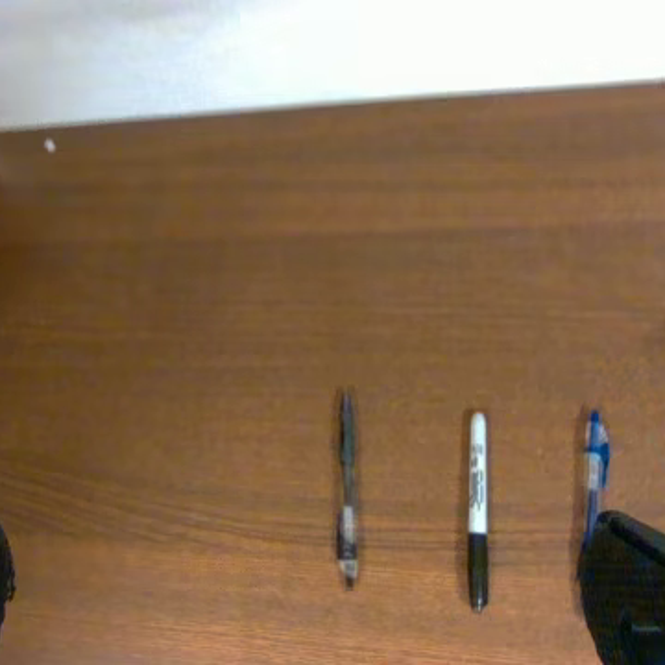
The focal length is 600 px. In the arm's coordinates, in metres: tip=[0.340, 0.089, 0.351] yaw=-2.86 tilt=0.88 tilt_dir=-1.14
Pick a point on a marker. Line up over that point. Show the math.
Marker: at (477, 488)
Going straight down, the gripper lands at: (391, 586)
Offset right in the image ≈ 0.065 m
Offset up in the image ≈ 0.064 m
Image right, in the arm's axes = (cos(yaw), sin(yaw)) = (cos(-2.86), sin(-2.86)) = (-0.961, -0.278)
Image up, in the arm's axes = (-sin(yaw), cos(yaw)) = (0.278, -0.961)
Move = offset right * image right + offset up * image up = 0.065 * (-0.961, -0.278) + 0.064 * (0.278, -0.961) = (-0.045, -0.080) m
Goal = tip + move = (0.340, 0.089) + (-0.045, -0.080) = (0.295, 0.009) m
Length of the move = sqrt((-0.045)^2 + (-0.080)^2) = 0.092 m
Already lined up (within 0.02 m)? 0.092 >= 0.02, so no
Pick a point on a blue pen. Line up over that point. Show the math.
Blue pen: at (597, 451)
Going straight down, the gripper lands at: (391, 586)
Offset right in the image ≈ 0.151 m
Offset up in the image ≈ 0.089 m
Image right, in the arm's axes = (cos(yaw), sin(yaw)) = (cos(-2.86), sin(-2.86)) = (-0.961, -0.278)
Image up, in the arm's axes = (-sin(yaw), cos(yaw)) = (0.278, -0.961)
Move = offset right * image right + offset up * image up = 0.151 * (-0.961, -0.278) + 0.089 * (0.278, -0.961) = (-0.120, -0.128) m
Goal = tip + move = (0.340, 0.089) + (-0.120, -0.128) = (0.220, -0.039) m
Length of the move = sqrt((-0.120)^2 + (-0.128)^2) = 0.175 m
Already lined up (within 0.02 m)? 0.175 >= 0.02, so no
